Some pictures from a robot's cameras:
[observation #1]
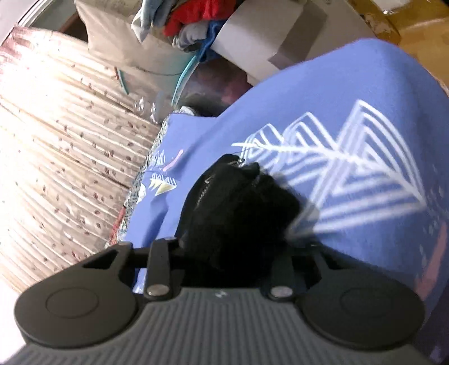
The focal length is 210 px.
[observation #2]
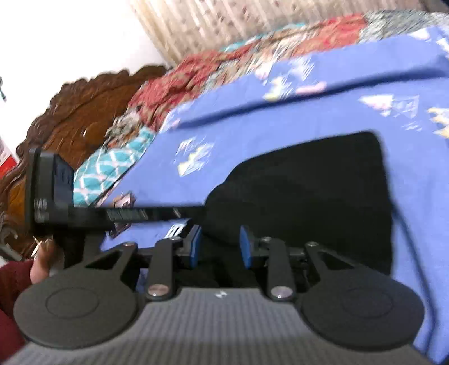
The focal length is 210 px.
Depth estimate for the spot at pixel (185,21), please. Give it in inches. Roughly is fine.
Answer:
about 37 inches
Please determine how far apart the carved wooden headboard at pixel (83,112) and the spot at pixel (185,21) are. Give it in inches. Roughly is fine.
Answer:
about 32 inches
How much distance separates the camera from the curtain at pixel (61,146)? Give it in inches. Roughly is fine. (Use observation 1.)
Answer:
about 43 inches
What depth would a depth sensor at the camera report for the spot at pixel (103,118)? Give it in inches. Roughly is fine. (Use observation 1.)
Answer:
about 48 inches
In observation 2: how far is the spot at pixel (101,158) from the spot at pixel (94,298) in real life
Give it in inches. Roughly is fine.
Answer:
about 30 inches
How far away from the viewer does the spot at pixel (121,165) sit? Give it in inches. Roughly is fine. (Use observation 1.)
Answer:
about 51 inches
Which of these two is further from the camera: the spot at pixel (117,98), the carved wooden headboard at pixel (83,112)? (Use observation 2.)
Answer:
the spot at pixel (117,98)
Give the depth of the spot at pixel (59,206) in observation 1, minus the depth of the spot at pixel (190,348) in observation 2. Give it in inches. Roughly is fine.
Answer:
41 inches
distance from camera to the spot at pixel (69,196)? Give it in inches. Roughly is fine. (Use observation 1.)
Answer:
about 44 inches
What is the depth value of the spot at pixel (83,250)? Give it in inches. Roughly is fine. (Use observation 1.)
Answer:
about 44 inches
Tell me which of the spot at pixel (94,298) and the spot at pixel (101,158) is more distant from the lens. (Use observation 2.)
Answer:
the spot at pixel (101,158)
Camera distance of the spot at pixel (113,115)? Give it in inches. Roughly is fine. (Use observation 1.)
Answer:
about 50 inches
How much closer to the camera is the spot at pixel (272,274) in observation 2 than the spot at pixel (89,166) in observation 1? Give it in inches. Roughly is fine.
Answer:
44 inches
